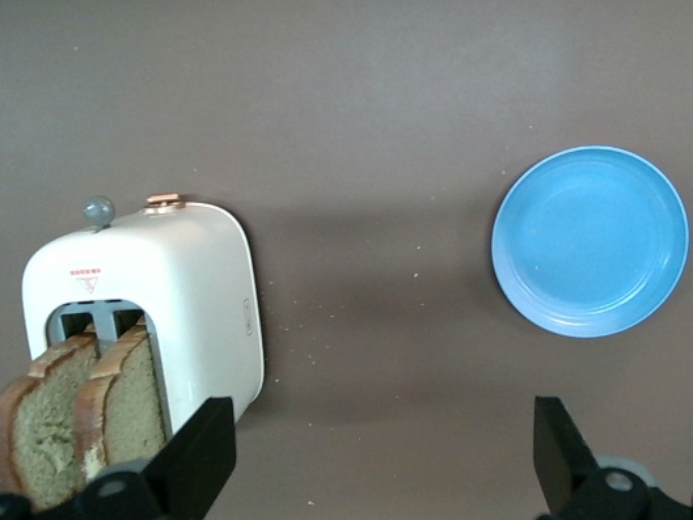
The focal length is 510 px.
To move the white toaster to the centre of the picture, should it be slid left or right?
right
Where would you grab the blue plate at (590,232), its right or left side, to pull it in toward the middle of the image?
left
